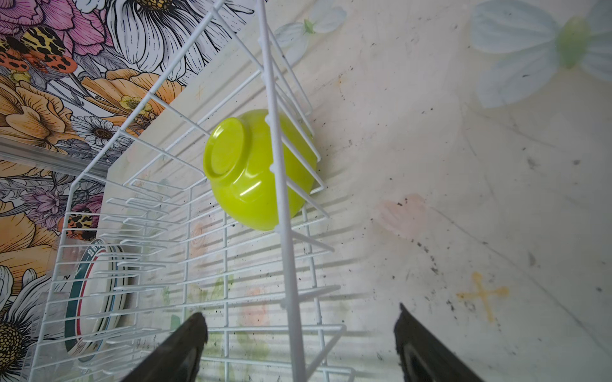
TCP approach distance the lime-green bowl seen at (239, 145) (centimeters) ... 10.5
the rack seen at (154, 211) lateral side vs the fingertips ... left
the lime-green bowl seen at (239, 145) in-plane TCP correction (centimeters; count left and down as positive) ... [4.5, -5.0]
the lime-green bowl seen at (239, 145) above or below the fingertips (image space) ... above
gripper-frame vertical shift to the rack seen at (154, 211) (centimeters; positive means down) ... 12.2
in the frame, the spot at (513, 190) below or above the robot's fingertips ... above
